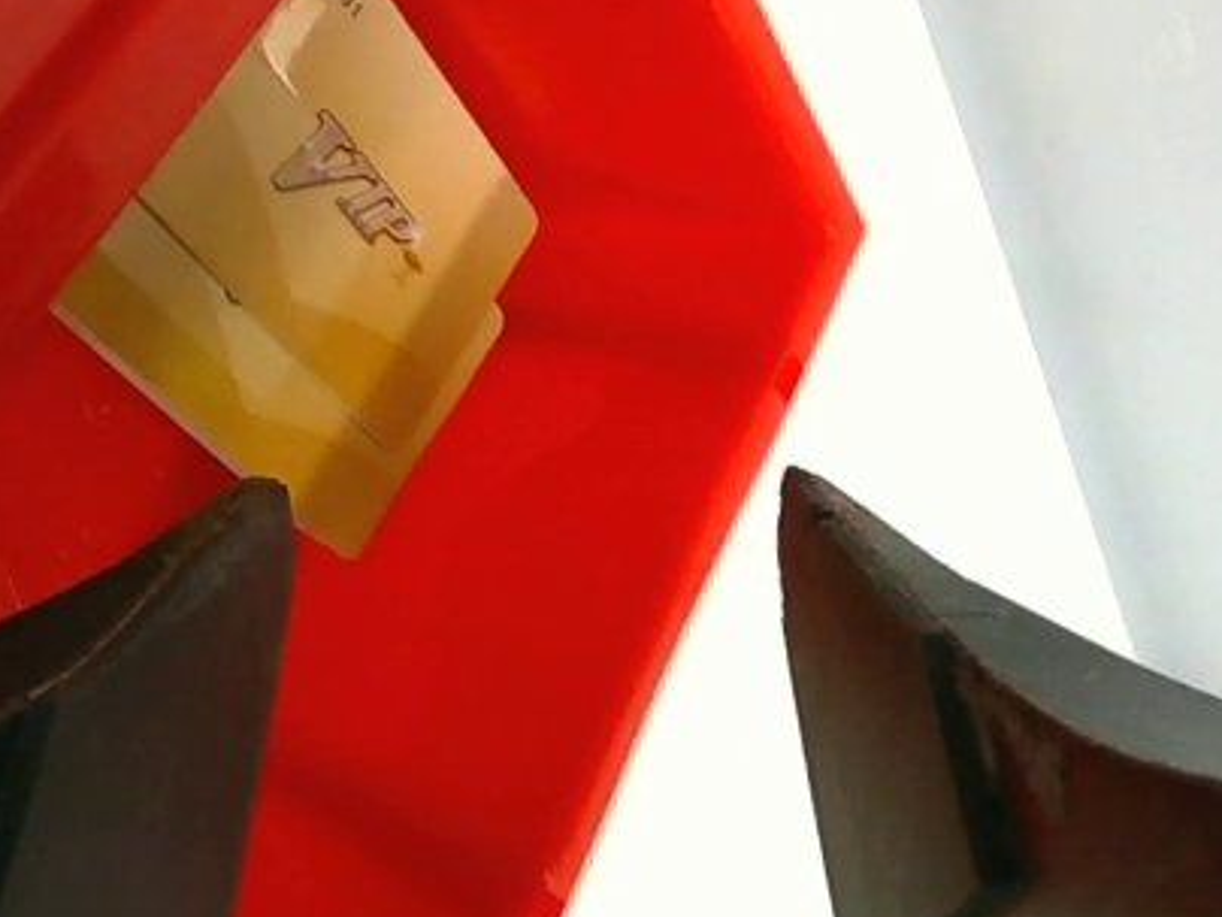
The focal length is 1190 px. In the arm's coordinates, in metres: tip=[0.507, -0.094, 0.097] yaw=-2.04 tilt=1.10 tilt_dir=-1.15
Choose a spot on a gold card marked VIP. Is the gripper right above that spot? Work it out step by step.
Gold card marked VIP: pixel (331, 231)
Where the gripper would land: (261, 454)
Error right in the image ≈ 0.013 m
Error up in the image ≈ 0.035 m
Image right, in the arm's axes = (cos(yaw), sin(yaw)) = (cos(-2.04), sin(-2.04)) = (-0.452, -0.892)
Image up, in the arm's axes = (-sin(yaw), cos(yaw)) = (0.892, -0.452)
Move = error right × image right + error up × image up = 0.013 × (-0.452, -0.892) + 0.035 × (0.892, -0.452) = (0.025, -0.027) m
Goal = tip + move = (0.507, -0.094) + (0.025, -0.027) = (0.532, -0.121) m
Distance to move = √(0.025² + (-0.027)²) = 0.037 m
Lined up (within 0.02 m)? 0.037 ≥ 0.02, so no
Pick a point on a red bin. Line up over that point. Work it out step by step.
Red bin: pixel (570, 624)
Where the gripper would land: (261, 454)
Error right in the image ≈ 0.023 m
Error up in the image ≈ -0.024 m
Image right, in the arm's axes = (cos(yaw), sin(yaw)) = (cos(-2.04), sin(-2.04)) = (-0.452, -0.892)
Image up, in the arm's axes = (-sin(yaw), cos(yaw)) = (0.892, -0.452)
Move = error right × image right + error up × image up = 0.023 × (-0.452, -0.892) + (-0.024) × (0.892, -0.452) = (-0.032, -0.010) m
Goal = tip + move = (0.507, -0.094) + (-0.032, -0.010) = (0.475, -0.104) m
Distance to move = √((-0.032)² + (-0.010)²) = 0.034 m
Already lined up (within 0.02 m)? 0.034 ≥ 0.02, so no
